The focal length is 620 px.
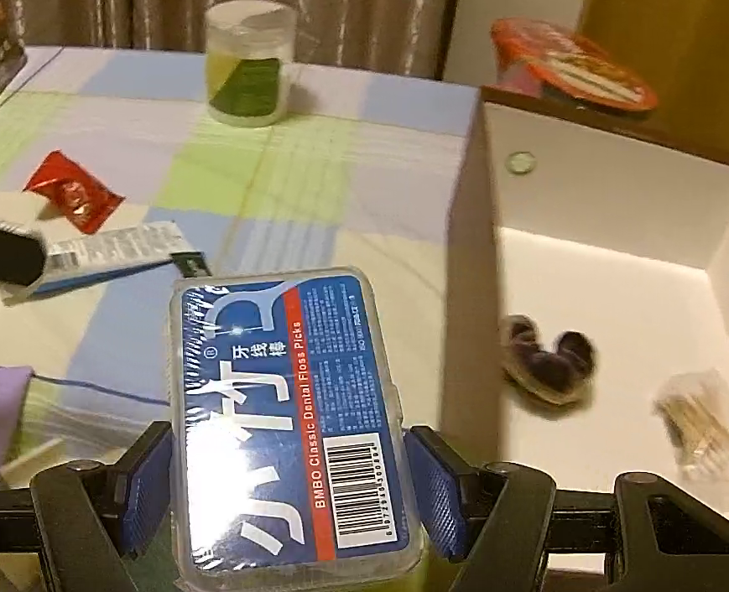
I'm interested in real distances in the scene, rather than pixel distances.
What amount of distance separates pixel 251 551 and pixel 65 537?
0.049 m

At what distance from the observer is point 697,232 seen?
46.7 centimetres

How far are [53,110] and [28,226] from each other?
181mm

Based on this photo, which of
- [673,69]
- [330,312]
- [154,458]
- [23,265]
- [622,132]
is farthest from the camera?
[673,69]

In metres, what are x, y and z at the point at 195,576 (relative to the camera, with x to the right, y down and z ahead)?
(-0.031, 0.054, 0.108)

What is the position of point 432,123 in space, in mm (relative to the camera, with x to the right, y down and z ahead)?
(69, -169, 601)

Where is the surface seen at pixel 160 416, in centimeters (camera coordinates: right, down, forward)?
(-11.1, 6.7, 32.9)

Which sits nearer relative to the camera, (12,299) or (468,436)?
(468,436)

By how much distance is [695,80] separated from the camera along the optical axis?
0.689 m

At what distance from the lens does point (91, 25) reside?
4.655ft

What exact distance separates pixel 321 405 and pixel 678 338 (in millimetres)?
388

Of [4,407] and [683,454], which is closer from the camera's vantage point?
[4,407]

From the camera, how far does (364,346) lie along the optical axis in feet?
0.453

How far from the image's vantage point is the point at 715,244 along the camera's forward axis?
1.548ft

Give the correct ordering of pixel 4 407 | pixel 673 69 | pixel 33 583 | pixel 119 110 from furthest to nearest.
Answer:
pixel 673 69 > pixel 119 110 > pixel 4 407 > pixel 33 583

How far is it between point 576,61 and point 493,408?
449 millimetres

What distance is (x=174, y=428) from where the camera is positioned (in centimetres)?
12.4

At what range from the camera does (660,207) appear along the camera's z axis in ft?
1.501

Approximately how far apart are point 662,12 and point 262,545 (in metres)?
0.748

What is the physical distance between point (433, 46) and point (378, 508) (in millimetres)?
1515

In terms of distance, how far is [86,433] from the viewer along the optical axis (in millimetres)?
312

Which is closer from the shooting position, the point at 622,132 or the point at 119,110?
the point at 622,132

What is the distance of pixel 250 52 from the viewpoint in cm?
50.4
